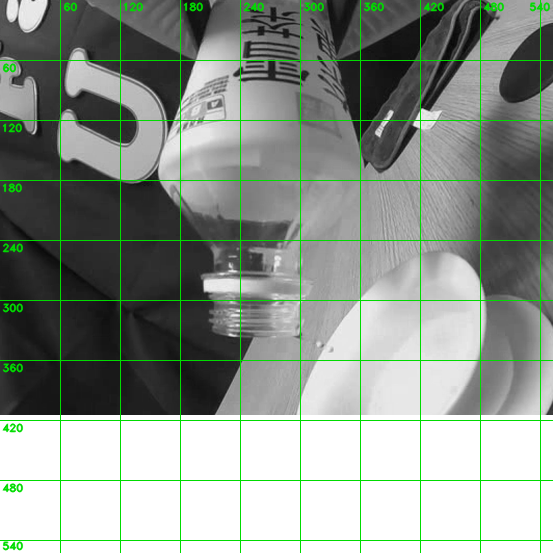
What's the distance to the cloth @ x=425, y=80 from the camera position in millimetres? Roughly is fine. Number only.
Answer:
426
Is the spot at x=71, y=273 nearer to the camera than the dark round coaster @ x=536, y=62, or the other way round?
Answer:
dark round coaster @ x=536, y=62
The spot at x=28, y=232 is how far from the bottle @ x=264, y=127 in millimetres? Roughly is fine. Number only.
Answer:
1064
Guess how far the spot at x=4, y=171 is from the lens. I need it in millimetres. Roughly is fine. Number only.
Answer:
773
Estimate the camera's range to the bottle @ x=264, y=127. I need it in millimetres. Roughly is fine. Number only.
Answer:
76
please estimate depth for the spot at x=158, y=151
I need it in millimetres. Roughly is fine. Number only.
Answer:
641
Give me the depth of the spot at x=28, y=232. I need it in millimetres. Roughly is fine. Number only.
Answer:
818
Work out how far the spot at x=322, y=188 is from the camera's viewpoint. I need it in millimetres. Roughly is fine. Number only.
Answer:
84
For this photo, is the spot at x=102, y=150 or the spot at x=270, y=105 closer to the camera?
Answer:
spot at x=270, y=105
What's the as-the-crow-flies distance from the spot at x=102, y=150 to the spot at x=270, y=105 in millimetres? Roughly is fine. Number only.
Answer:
715
